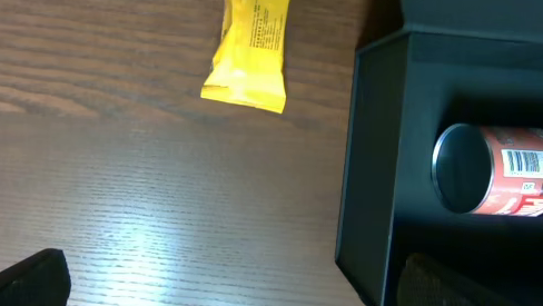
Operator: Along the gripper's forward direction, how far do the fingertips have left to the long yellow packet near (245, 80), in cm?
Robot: 19.4
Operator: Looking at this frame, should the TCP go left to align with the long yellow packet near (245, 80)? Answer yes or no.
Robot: No.
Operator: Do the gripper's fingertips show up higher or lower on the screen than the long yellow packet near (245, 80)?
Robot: Lower.
